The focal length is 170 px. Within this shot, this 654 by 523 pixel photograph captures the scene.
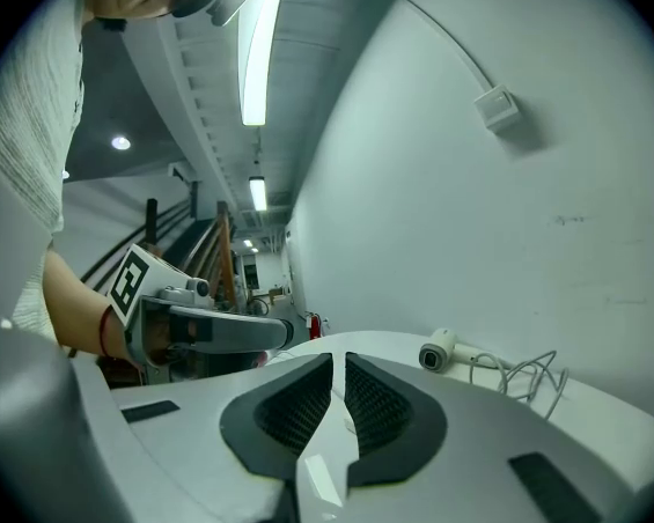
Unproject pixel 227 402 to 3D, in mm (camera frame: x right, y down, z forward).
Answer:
(-39, 53, 51)

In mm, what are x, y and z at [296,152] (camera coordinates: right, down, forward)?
(-407, -1429, 2060)

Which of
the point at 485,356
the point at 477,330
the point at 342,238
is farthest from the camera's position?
the point at 342,238

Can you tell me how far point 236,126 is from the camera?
1434 millimetres

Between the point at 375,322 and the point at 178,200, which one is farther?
the point at 178,200

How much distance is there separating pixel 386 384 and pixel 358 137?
104.4 centimetres

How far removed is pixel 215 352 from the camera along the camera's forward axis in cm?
11.8

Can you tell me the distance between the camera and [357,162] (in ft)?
2.824

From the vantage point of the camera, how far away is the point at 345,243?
44.58 inches

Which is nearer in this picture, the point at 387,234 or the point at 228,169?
the point at 387,234

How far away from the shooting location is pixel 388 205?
677 mm

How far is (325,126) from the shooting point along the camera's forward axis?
1211mm

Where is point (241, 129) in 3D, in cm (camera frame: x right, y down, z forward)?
(-91.3, -138.2, 148.2)

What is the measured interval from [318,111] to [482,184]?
65.00 inches

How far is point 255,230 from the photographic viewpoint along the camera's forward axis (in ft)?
12.529

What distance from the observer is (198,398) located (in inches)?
1.92

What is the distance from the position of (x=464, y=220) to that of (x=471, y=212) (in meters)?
0.029

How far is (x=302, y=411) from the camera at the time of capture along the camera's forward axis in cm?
7.5

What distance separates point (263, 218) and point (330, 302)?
111.20 inches

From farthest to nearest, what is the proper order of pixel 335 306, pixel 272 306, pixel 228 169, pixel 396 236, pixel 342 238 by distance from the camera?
pixel 272 306, pixel 228 169, pixel 335 306, pixel 342 238, pixel 396 236

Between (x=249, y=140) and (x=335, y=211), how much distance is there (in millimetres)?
1465

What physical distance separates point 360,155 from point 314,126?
1.085 metres
